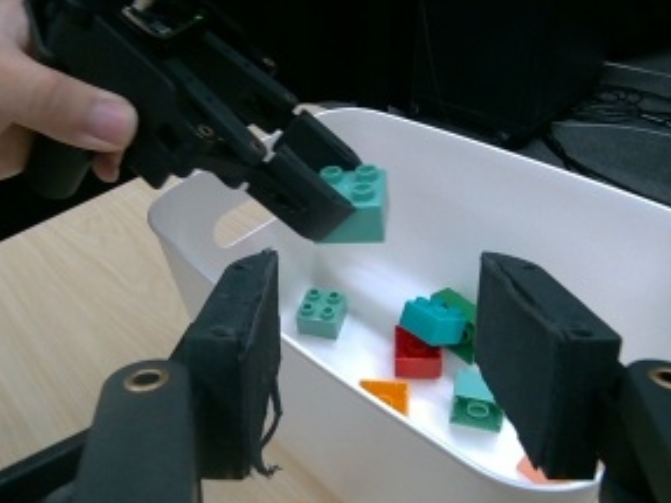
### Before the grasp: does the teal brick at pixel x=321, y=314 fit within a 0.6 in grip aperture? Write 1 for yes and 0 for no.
0

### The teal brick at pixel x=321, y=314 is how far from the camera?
It's roughly 15 in from the lens.

